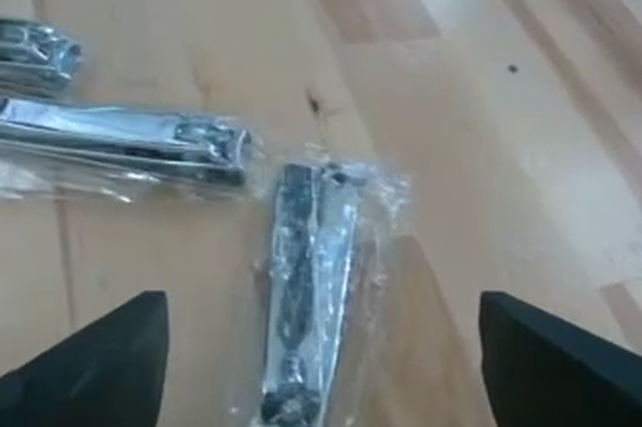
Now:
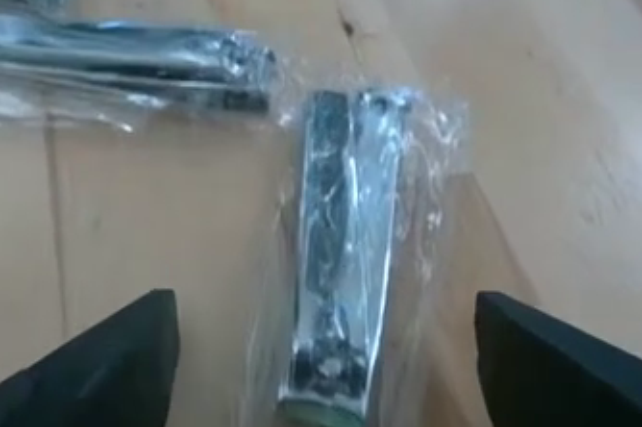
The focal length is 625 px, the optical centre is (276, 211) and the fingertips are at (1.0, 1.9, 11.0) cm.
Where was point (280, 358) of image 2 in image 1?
[251, 398]
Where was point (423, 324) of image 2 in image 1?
[368, 368]
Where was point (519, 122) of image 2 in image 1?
[457, 190]
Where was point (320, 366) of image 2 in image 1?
[283, 405]
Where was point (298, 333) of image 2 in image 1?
[266, 377]
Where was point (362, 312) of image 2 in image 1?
[318, 360]
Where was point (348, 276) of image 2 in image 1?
[308, 328]
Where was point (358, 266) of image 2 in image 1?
[316, 319]
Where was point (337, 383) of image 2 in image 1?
[297, 418]
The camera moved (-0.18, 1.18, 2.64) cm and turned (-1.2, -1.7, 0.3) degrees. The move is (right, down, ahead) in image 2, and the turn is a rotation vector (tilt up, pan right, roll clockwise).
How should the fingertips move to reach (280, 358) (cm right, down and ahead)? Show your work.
Match in image 1: (251, 398)
Lens distortion: small
Corrected for the turn = (251, 398) rotated by (1.2, 1.7, -0.3) degrees = (271, 384)
Disparity in y = 384 - 358 = 26 px
Pixels from centre = 384 - 211 = 173 px
Depth = (focal length * move down - pixels from centre * move ahead) / disparity = (625 * 1.18 - 173 * 2.64) / 26 = (737.5 - 456.72) / 26 = 280.78 / 26 = 10.8 cm
Right of the camera = (x - centre x) * depth / focal length = (280 - 276) * 10.8 / 625 = 0.1 cm
Down from the camera = (y - centre y) * depth / focal length = (358 - 211) * 10.8 / 625 = 2.5 cm
From the fingertips = (right, down, depth) - fingertips = (0.1, 2.5, 10.8) - (1.0, 1.9, 11.0) = (-0.9, 0.6, -0.2) cm
Would closing now pinch that exact spot? yes
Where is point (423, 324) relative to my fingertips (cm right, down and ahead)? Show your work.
Match in image 1: (368, 368)
Lens distortion: small
Corrected for the turn = (368, 368) rotated by (1.2, 1.7, -0.3) degrees = (387, 354)
Disparity in x = 387 - 423 = -36 px
Pixels from centre = 387 - 276 = 111 px
Depth = (focal length * move right - pixels from centre * move ahead) / disparity = (625 * (-0.18) - 111 * 2.64) / (-36) = (-112.5 - 293.04) / (-36) = -405.54 / (-36) = 11.3 cm
Right of the camera = (x - centre x) * depth / focal length = (423 - 276) * 11.3 / 625 = 2.7 cm
Down from the camera = (y - centre y) * depth / focal length = (324 - 211) * 11.3 / 625 = 2.0 cm
From the fingertips = (right, down, depth) - fingertips = (2.7, 2.0, 11.3) - (1.0, 1.9, 11.0) = (1.7, 0.1, 0.3) cm
Would closing now pinch that exact spot? yes
